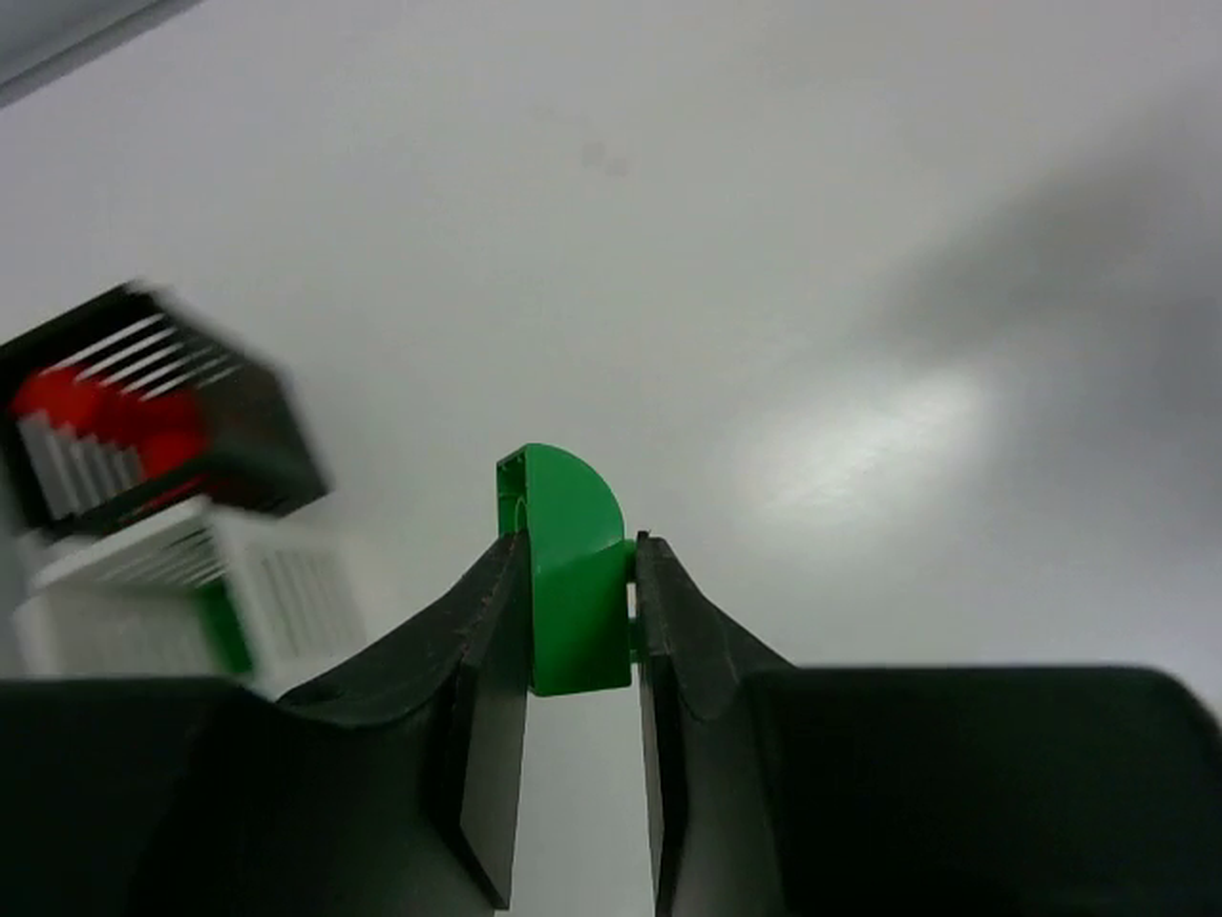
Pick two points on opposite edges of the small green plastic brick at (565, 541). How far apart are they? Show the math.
Real span ≈ 4.9 cm
Edges: (545, 446), (597, 688)
Span in pixels = sqrt((597 - 545)^2 + (688 - 446)^2) = 248 px
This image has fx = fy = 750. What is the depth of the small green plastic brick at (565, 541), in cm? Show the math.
Depth = focal length * real span / span in pixels = 750 * 4.9 / 248 = 14.8 cm
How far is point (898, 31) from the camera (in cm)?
40.0
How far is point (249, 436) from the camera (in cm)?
32.0
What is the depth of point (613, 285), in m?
0.39
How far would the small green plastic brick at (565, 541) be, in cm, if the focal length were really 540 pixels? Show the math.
Depth = focal length * real span / span in pixels = 540 * 4.9 / 248 = 10.7 cm
